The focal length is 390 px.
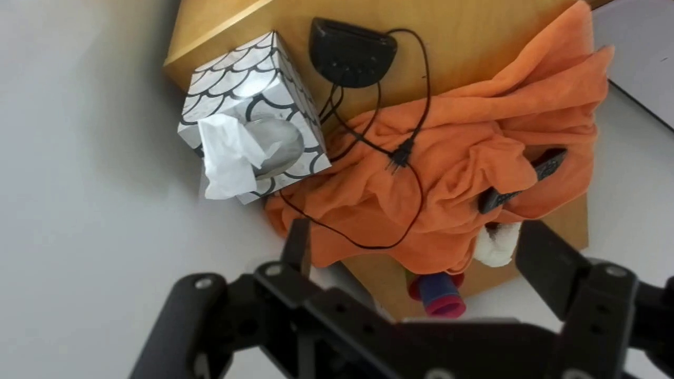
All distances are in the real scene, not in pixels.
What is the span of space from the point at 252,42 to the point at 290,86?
0.102m

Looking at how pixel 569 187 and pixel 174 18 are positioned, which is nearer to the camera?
pixel 174 18

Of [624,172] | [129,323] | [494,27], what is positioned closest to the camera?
[129,323]

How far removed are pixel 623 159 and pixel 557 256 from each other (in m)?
1.157

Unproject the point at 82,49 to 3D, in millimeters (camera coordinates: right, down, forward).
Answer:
(-245, -136, 369)

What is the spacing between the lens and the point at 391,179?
522mm

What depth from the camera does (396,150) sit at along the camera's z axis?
1.669 ft

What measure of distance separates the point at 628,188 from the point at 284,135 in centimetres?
101.9

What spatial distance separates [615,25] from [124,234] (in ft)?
4.980

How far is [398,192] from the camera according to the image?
546mm

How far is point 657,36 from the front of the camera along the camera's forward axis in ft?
3.801

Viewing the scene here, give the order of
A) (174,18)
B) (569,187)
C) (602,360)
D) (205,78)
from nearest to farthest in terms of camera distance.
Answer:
(602,360), (205,78), (174,18), (569,187)

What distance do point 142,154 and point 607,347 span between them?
405 millimetres

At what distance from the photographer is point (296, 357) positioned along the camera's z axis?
102mm

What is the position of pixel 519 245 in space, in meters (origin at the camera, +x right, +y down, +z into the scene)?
(0.075, 0.023, 0.161)

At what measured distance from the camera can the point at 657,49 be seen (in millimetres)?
1134

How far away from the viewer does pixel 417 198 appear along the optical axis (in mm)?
556

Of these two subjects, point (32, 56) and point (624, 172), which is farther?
point (624, 172)

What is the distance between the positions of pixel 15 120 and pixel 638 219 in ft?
3.916

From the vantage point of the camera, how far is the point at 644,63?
1.128 metres

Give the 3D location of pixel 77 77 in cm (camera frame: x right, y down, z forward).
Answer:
(-23.6, -10.3, 34.8)

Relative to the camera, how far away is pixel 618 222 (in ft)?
3.171

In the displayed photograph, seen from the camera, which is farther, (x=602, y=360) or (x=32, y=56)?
(x=32, y=56)
